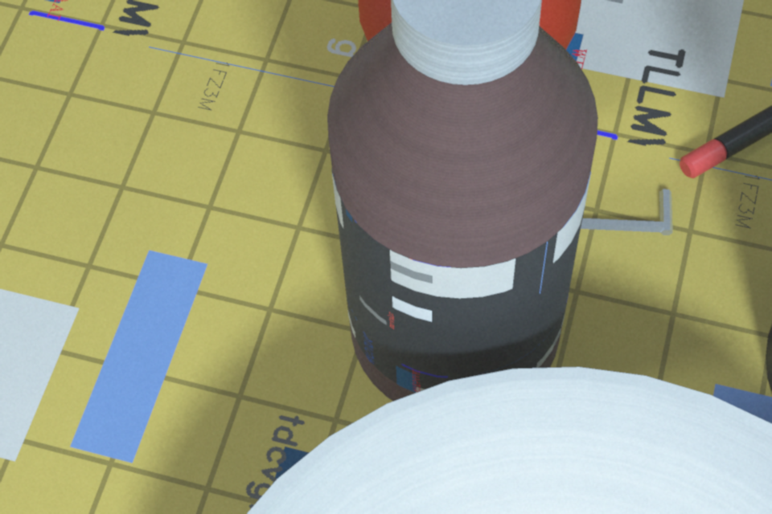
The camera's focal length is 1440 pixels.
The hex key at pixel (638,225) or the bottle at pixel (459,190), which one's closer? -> the bottle
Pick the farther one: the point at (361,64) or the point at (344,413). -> the point at (344,413)
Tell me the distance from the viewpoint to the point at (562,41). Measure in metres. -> 0.424 meters
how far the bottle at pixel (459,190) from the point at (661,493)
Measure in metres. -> 0.111 meters
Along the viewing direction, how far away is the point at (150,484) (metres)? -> 0.399 meters
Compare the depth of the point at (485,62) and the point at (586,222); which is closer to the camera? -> the point at (485,62)
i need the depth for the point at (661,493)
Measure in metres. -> 0.367 meters
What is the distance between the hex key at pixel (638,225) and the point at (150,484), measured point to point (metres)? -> 0.161 meters
